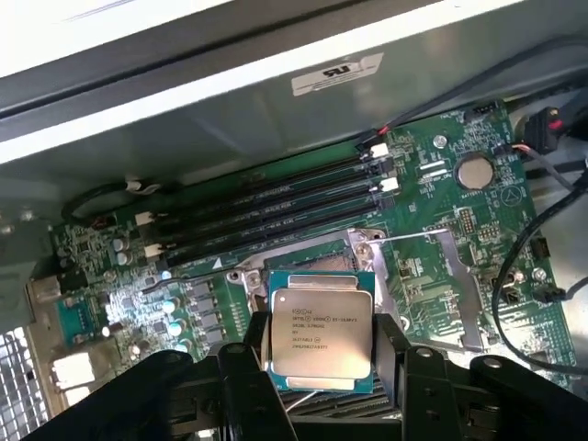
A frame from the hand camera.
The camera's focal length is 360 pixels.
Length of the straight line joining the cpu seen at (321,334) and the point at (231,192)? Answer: approximately 12.4 centimetres
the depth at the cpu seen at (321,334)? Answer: approximately 13.9 centimetres
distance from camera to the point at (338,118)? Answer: approximately 17.8 centimetres
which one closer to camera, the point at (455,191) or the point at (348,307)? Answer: the point at (348,307)
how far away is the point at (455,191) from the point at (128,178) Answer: approximately 19.2 centimetres
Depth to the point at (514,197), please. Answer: approximately 22.0 centimetres
